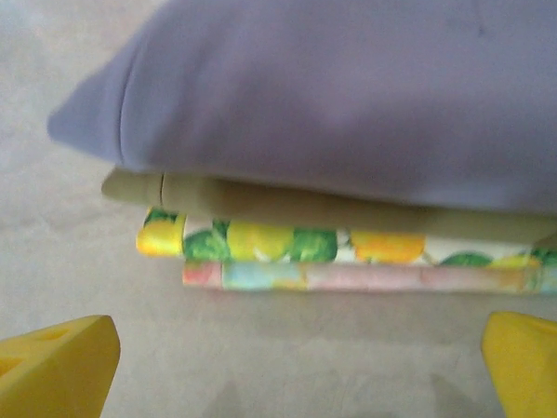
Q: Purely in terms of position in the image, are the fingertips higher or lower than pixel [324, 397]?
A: Higher.
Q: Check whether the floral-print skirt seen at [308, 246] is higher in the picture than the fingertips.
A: Yes.
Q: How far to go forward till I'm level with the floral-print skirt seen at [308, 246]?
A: 32 millimetres forward.
